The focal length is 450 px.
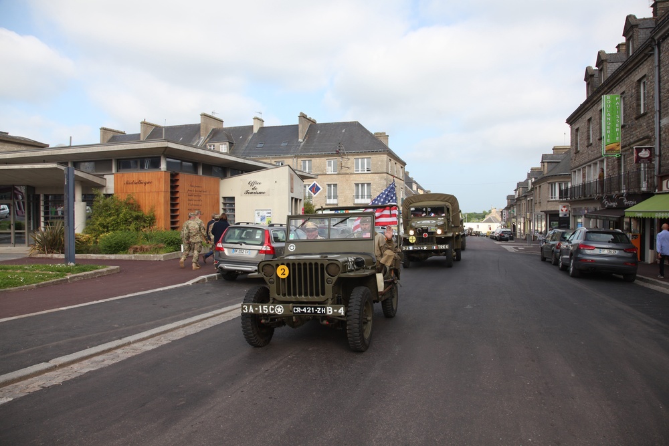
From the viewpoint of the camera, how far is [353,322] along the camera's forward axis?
5.31 meters

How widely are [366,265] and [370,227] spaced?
3.54 feet

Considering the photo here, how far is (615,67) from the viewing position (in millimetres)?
26016

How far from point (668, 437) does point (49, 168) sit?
19976mm

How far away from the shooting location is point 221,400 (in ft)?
13.4

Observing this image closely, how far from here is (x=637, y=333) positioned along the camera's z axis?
6.73 m

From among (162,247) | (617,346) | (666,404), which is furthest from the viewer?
(162,247)

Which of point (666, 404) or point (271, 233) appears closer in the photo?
point (666, 404)

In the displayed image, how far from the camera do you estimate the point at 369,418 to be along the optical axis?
145 inches

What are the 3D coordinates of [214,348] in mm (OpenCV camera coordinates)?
(-1562, 1627, 5855)

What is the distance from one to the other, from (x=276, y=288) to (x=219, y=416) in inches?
79.5

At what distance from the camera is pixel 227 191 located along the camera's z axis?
23.8 metres

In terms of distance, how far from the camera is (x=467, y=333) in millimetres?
6566

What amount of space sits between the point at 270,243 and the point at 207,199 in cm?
1181

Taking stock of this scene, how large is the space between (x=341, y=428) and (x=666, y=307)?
28.5 ft

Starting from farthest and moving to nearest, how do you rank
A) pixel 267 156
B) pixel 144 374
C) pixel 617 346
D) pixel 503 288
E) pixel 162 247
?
pixel 267 156, pixel 162 247, pixel 503 288, pixel 617 346, pixel 144 374

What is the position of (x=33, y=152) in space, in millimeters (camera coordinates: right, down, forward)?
(-13911, -3250, 20828)

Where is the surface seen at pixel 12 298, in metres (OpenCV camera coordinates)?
(-6.39, 1.50, 8.93)

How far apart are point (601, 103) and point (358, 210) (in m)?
24.3

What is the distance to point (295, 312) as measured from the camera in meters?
5.34

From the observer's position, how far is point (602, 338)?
20.9ft

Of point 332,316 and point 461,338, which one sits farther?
point 461,338

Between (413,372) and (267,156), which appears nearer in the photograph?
(413,372)
